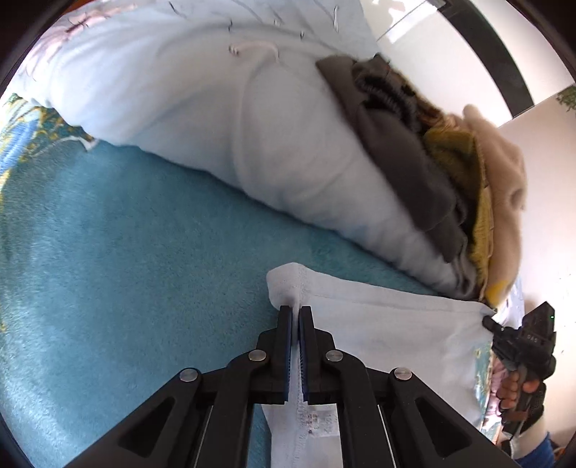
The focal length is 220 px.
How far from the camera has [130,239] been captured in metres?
0.108

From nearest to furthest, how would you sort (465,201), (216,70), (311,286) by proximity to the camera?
1. (216,70)
2. (311,286)
3. (465,201)

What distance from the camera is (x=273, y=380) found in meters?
0.067

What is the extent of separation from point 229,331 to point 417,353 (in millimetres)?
173

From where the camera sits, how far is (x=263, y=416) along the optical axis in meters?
0.115

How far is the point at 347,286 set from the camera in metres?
0.163

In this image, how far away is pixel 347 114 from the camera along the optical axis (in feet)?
0.544

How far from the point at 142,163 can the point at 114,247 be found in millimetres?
62

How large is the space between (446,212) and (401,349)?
0.406ft

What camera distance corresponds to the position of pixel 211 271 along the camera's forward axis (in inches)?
5.10

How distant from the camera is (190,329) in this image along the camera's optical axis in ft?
0.372

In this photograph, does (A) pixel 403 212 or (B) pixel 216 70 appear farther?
(A) pixel 403 212

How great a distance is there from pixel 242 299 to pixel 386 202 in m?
0.124

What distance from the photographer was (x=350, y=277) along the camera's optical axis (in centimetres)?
17.9

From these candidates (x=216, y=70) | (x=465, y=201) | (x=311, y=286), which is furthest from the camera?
(x=465, y=201)

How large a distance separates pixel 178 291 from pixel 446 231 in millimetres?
216

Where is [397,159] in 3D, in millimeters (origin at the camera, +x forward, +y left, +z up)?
(144, -81, 71)

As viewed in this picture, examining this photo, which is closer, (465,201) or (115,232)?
(115,232)

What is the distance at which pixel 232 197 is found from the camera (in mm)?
148

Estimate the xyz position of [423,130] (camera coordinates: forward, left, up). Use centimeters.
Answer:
(19.6, -15.4, 14.2)

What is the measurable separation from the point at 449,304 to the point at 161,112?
320mm

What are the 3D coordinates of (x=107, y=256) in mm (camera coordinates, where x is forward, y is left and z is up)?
(97, 110, -2)

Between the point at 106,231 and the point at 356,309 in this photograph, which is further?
the point at 356,309
